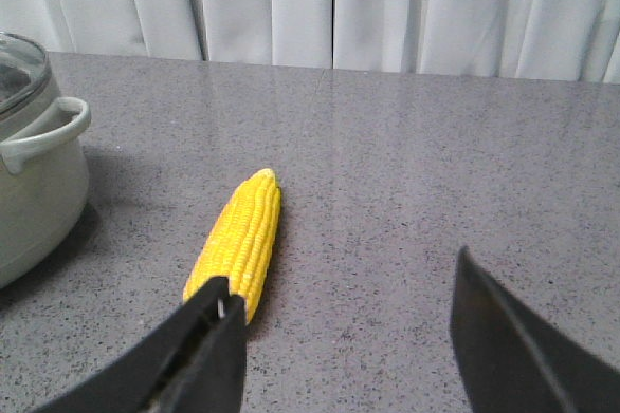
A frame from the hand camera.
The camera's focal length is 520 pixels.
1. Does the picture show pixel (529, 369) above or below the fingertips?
below
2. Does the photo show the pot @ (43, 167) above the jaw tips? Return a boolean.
true
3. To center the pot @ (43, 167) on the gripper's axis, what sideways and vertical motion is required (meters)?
left: 0.215 and down: 0.063
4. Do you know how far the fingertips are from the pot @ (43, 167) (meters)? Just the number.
0.339
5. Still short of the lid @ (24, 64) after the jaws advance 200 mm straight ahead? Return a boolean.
true
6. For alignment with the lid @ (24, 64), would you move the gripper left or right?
left
